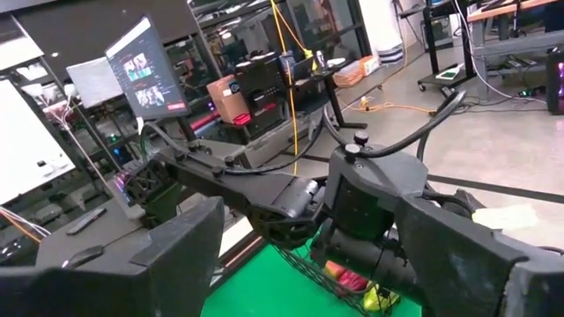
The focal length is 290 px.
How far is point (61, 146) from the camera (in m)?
2.69
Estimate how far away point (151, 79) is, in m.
1.05
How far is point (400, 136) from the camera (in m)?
3.01
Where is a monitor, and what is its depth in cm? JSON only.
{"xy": [137, 58], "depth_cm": 103.4}
